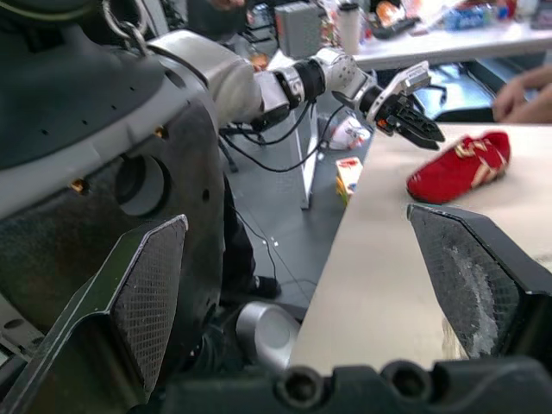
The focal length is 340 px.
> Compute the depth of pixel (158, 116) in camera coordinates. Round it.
23 cm.
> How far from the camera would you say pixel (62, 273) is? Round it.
19 cm.
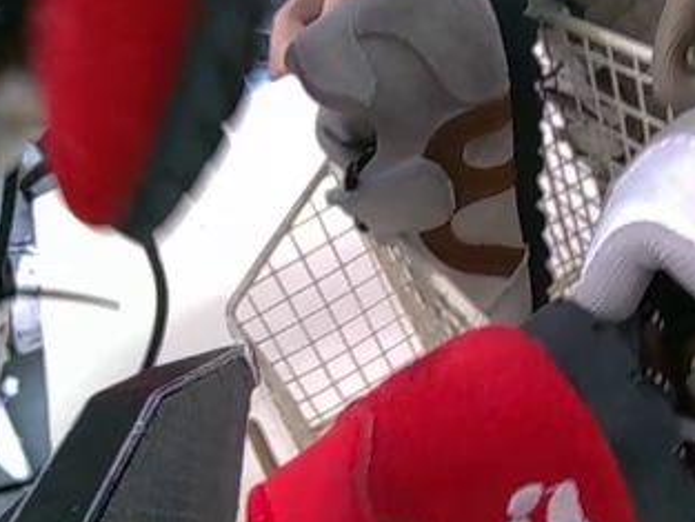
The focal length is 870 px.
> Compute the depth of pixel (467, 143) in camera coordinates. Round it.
28 cm.
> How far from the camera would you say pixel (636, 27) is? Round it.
25 cm.
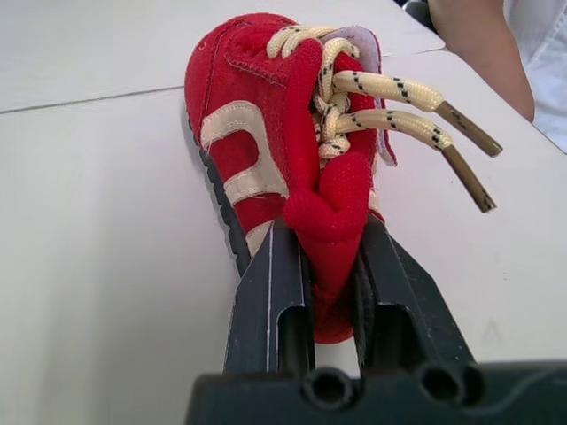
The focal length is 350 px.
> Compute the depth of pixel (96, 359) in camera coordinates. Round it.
11 cm.
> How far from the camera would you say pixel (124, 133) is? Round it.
17 cm.
